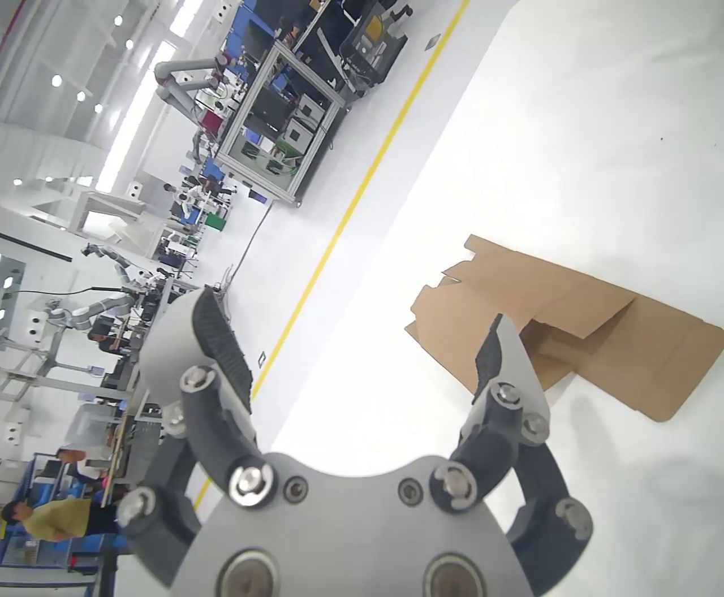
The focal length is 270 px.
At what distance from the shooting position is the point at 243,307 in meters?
3.150

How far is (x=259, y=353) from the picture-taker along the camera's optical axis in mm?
2394

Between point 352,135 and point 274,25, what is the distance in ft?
4.240

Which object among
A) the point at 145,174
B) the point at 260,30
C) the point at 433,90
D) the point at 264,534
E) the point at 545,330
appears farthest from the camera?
the point at 145,174

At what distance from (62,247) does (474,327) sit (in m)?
7.936

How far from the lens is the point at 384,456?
1.116 feet

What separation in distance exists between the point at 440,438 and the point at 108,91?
8170 mm

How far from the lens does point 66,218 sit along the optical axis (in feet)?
17.610

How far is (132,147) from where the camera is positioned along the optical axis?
5439 mm

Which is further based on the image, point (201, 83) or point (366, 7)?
point (201, 83)

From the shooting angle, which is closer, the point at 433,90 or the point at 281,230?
the point at 433,90

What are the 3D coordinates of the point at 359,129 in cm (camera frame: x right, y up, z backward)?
(5.4, 151.7, -233.8)

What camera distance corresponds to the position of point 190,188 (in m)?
6.076

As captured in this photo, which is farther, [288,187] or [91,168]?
[91,168]

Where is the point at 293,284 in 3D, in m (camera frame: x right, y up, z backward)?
(-0.505, 0.150, -2.307)

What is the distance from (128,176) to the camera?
18.433 feet

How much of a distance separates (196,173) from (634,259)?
24.187 ft

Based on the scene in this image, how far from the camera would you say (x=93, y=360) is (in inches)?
161.59

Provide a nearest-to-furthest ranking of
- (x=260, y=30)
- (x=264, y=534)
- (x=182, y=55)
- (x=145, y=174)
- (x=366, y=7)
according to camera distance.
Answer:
(x=264, y=534), (x=366, y=7), (x=260, y=30), (x=182, y=55), (x=145, y=174)

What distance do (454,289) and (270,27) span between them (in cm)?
343.2

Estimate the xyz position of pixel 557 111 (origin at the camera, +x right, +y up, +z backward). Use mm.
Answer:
(251, 235, -310)

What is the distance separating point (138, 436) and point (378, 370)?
402.3 centimetres

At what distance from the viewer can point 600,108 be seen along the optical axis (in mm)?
271
